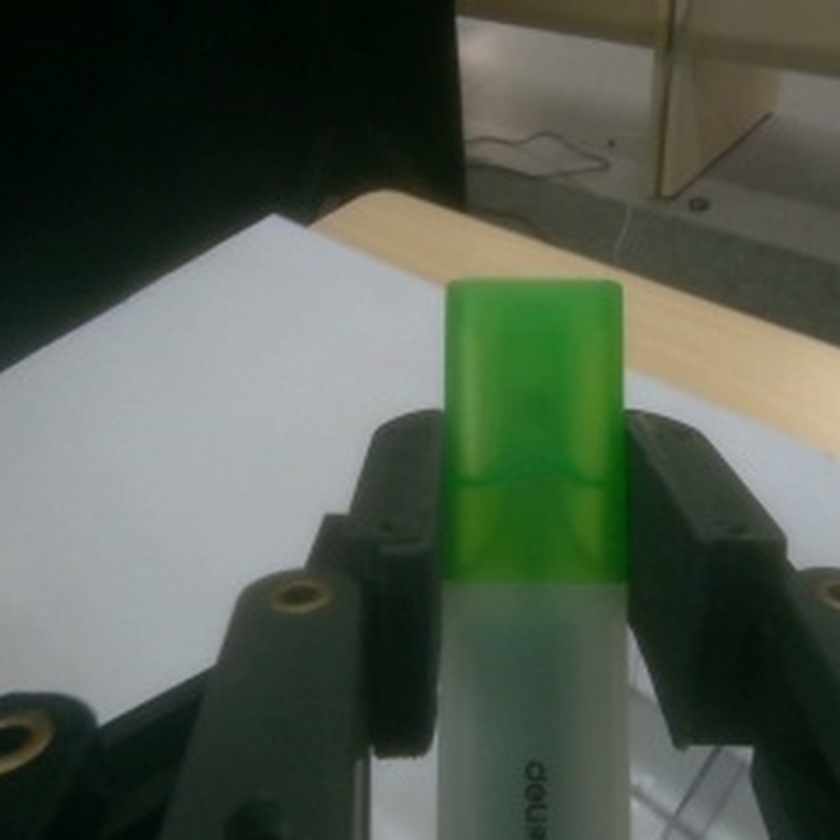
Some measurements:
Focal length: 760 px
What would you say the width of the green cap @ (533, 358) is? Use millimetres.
I'd say 20 mm.
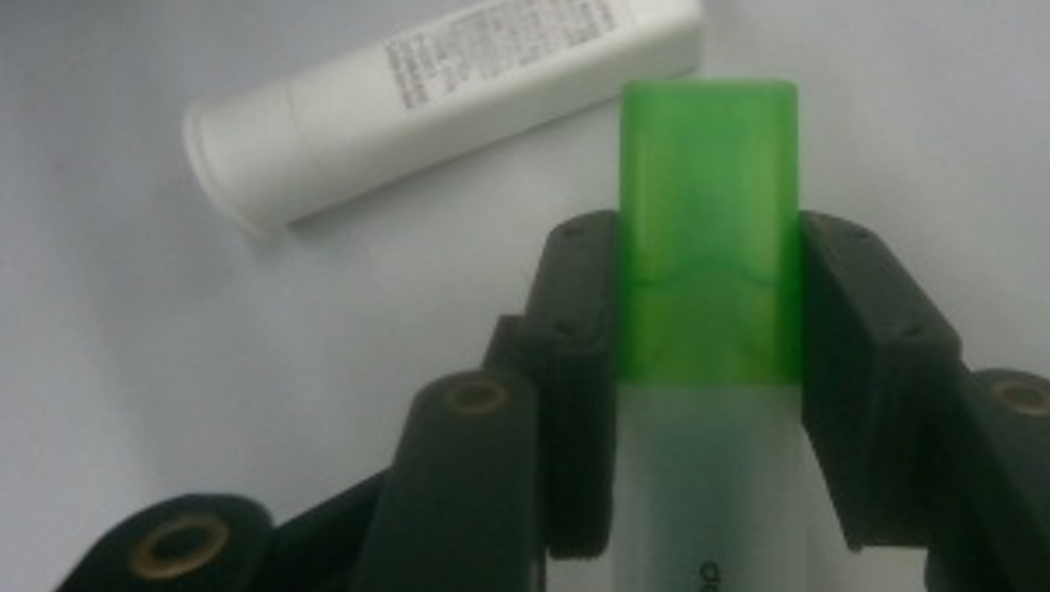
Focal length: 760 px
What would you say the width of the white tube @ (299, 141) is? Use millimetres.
I'd say 23 mm.
